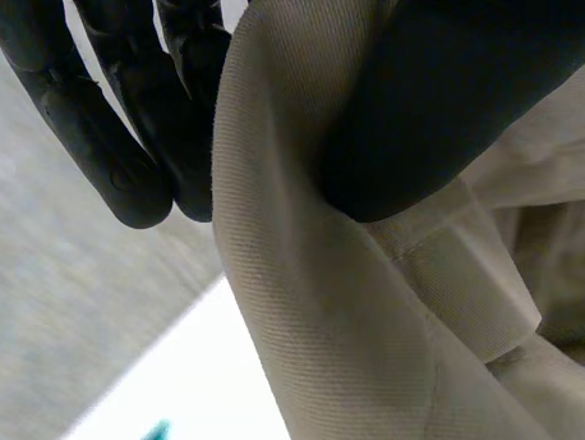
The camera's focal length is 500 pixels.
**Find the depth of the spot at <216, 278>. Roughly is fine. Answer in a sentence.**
The spot at <216, 278> sits about 0.72 m away.

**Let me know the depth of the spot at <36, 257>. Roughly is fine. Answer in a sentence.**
Its depth is about 0.59 m.

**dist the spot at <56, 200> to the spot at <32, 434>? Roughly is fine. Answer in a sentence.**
It's about 0.29 m.

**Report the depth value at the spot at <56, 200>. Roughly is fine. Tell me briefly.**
0.60 m.

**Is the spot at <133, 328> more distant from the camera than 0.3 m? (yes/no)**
yes

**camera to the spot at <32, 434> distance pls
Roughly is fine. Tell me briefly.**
0.58 m.

